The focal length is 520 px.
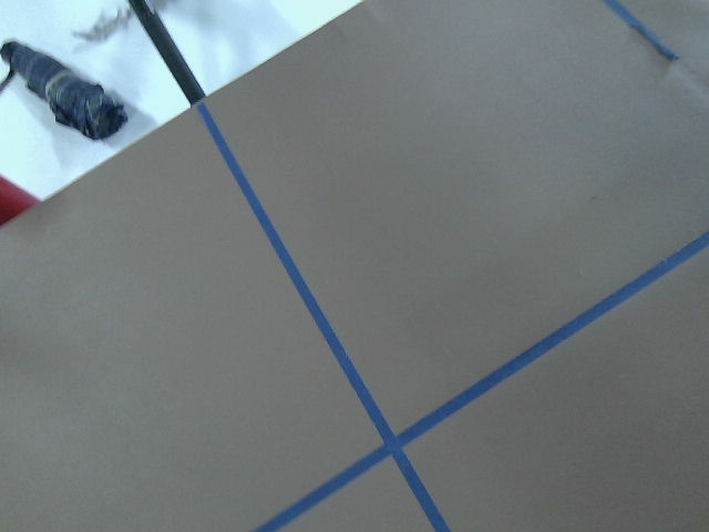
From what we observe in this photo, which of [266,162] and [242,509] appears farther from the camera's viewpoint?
[266,162]

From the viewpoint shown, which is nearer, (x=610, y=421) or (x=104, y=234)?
(x=610, y=421)

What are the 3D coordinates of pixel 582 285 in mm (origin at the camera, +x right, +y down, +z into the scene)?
(190, 14, 431)

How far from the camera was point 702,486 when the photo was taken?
369mm

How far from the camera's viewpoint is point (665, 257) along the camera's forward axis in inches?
16.60

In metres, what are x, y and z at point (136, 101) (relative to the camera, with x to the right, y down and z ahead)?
(-0.287, -0.221, 0.678)

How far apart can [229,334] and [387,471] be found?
0.183 meters

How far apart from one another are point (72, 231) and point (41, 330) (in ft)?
0.339

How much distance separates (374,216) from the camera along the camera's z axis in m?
0.483

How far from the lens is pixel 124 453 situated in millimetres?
457

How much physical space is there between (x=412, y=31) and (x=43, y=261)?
17.54 inches

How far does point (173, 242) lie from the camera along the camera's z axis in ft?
1.637

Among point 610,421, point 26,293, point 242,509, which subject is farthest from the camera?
point 26,293

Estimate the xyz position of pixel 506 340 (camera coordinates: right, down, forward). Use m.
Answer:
(0.127, 0.060, 0.430)

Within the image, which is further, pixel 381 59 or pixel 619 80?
pixel 381 59

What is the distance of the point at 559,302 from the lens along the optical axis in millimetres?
430

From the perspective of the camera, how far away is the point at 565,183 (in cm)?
46.2

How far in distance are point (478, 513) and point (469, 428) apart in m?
0.063

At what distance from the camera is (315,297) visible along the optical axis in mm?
470

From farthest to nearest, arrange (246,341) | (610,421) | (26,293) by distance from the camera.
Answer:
(26,293) > (246,341) > (610,421)

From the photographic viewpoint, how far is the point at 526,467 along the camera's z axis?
39.9 cm

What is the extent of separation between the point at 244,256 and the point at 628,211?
34.4 centimetres

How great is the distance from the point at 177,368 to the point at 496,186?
33.6 cm
